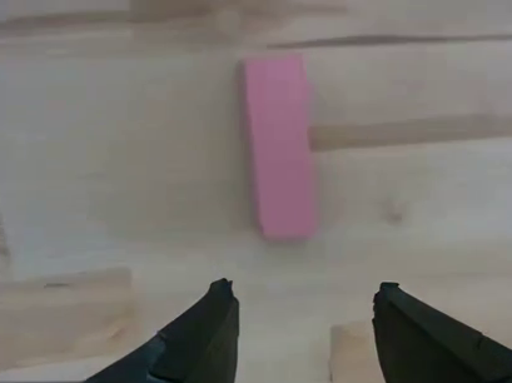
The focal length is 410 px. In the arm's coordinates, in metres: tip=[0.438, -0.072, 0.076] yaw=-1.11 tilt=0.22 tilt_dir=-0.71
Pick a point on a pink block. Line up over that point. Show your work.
Pink block: at (282, 143)
Where the gripper would land: (258, 225)
Offset right in the picture ≈ 0.012 m
Offset up in the picture ≈ 0.037 m
Picture right, in the arm's axes = (cos(yaw), sin(yaw)) = (cos(-1.11), sin(-1.11)) = (0.445, -0.896)
Picture up, in the arm's axes = (-sin(yaw), cos(yaw)) = (0.896, 0.445)
Move = offset right * picture right + offset up * picture up = 0.012 * (0.445, -0.896) + 0.037 * (0.896, 0.445) = (0.038, 0.006) m
New position = tip + move = (0.438, -0.072) + (0.038, 0.006) = (0.476, -0.066) m
Length of the move = sqrt(0.038^2 + 0.006^2) = 0.038 m
Lined up before the move (within 0.02 m)? 0.038 >= 0.02, so no
